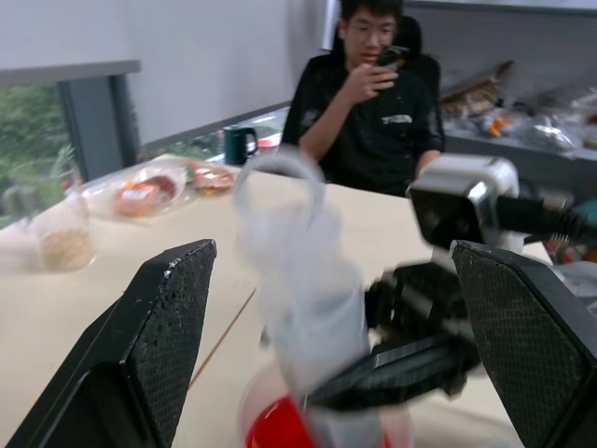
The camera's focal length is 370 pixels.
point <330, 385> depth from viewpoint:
0.13 meters
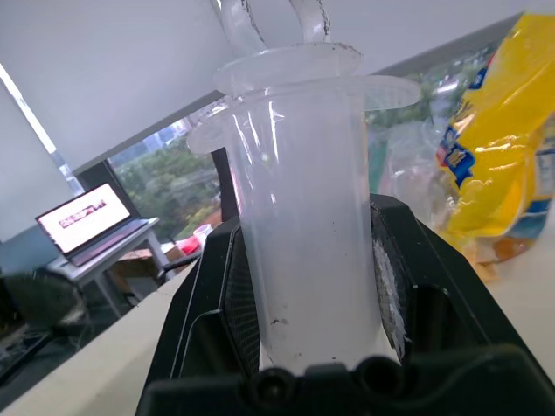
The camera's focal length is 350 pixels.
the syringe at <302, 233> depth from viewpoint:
0.08 meters
